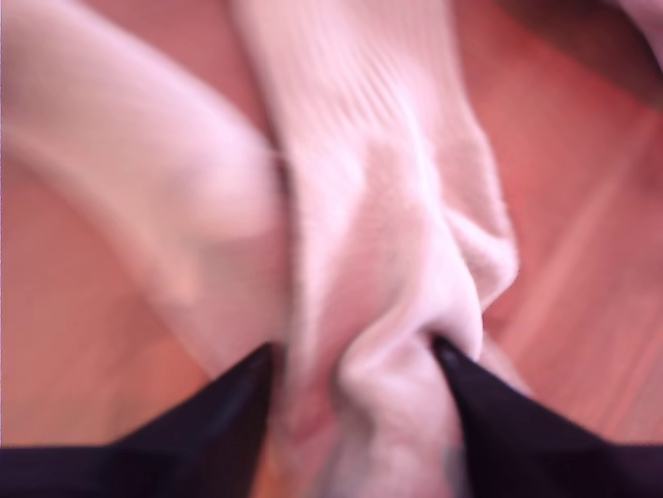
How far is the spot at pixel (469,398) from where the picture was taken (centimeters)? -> 10 centimeters
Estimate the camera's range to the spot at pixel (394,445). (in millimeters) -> 112 millimeters
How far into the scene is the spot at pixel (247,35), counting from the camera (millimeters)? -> 147 millimeters
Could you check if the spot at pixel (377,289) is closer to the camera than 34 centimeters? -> Yes
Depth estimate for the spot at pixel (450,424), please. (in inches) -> 4 inches
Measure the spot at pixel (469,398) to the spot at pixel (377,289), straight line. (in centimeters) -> 4 centimeters
